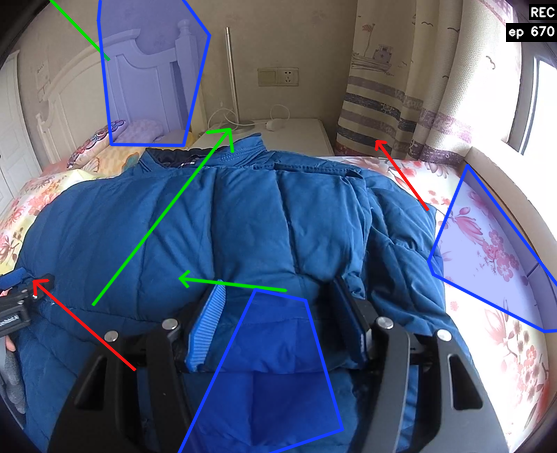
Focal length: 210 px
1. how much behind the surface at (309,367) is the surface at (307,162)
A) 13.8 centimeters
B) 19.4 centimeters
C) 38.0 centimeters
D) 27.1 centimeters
A
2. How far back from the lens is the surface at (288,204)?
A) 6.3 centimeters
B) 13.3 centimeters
B
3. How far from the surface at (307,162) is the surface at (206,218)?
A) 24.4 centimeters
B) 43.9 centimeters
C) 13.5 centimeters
C
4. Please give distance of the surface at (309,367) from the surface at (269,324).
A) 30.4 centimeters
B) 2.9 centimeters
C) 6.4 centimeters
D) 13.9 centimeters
B
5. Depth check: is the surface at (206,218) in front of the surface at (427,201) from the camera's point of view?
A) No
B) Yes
B
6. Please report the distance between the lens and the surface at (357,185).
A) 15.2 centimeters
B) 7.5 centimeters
A
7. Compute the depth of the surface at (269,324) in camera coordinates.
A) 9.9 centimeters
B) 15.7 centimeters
A
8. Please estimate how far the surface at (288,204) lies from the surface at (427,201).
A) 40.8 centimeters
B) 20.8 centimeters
B
